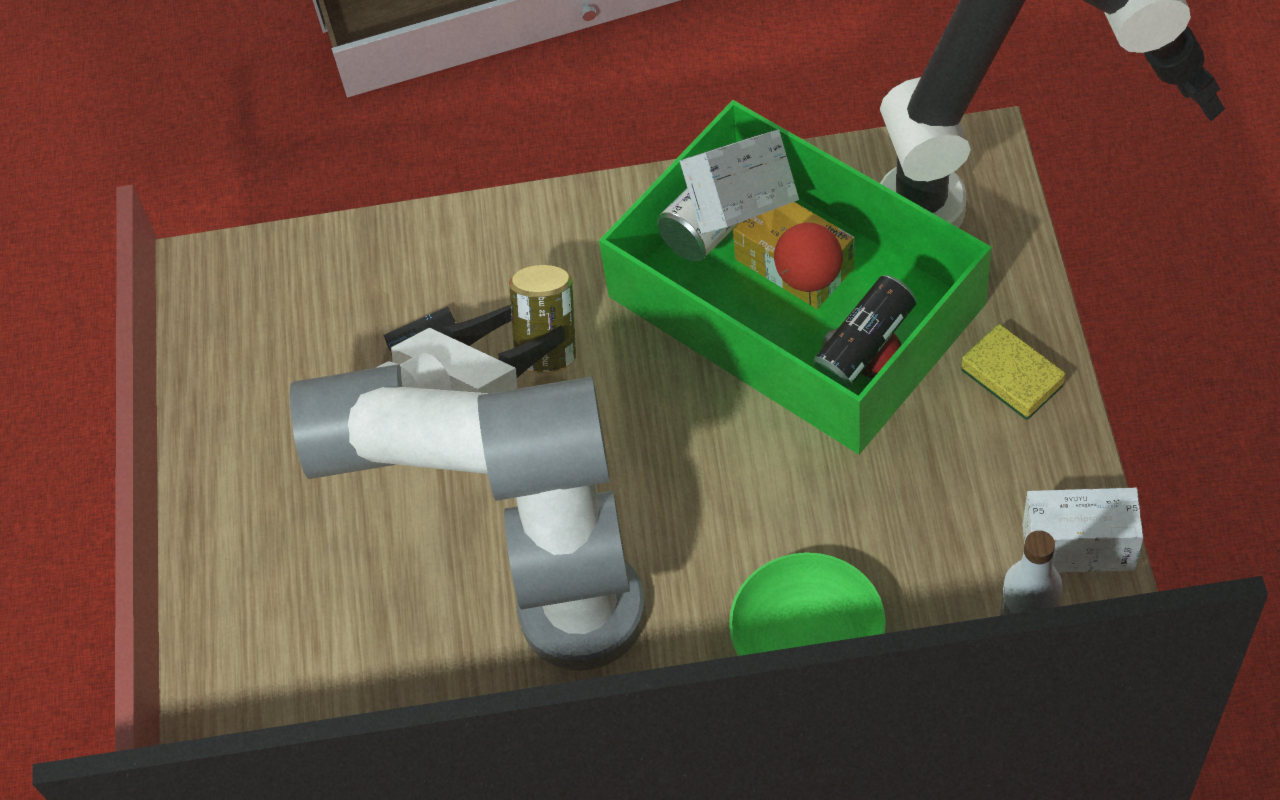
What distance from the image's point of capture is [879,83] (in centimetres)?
357.1

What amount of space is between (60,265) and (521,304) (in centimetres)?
134.1

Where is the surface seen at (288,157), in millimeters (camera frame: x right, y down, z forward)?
(-596, -411, 3597)

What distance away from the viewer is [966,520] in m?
2.417

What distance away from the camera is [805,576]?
2.369 meters

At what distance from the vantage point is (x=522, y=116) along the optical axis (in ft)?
11.809

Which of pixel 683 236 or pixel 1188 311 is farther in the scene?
pixel 1188 311

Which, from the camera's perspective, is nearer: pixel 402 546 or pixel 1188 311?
pixel 402 546

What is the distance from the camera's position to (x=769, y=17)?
3667mm

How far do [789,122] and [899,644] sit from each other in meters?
1.731

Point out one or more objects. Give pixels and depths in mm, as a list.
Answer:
- can [543,312]: 2464 mm
- bowl [804,604]: 2374 mm

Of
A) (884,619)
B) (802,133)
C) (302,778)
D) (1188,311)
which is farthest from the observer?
(802,133)

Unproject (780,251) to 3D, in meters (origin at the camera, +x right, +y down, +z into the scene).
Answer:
(0.164, -0.173, 2.473)

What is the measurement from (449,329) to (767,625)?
503 millimetres

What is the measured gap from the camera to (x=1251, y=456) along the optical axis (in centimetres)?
314.7

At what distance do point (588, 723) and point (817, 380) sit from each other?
1.883 ft

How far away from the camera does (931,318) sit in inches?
95.39

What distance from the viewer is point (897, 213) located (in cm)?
253.7
